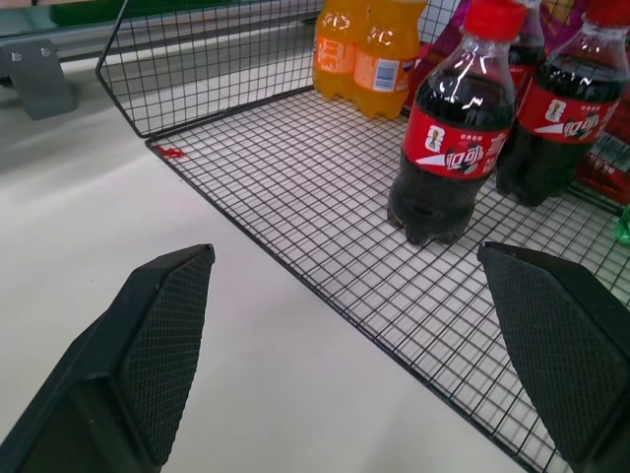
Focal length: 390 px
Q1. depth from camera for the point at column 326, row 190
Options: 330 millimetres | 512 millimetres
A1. 330 millimetres

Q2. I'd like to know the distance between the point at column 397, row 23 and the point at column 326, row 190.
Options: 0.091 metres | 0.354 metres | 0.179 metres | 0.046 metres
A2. 0.179 metres

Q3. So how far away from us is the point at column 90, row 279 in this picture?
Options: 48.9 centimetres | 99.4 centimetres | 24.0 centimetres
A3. 24.0 centimetres

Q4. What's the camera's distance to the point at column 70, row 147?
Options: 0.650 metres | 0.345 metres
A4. 0.345 metres

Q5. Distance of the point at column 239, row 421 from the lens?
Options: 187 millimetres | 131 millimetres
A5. 187 millimetres

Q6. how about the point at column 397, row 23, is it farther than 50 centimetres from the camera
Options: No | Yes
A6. No

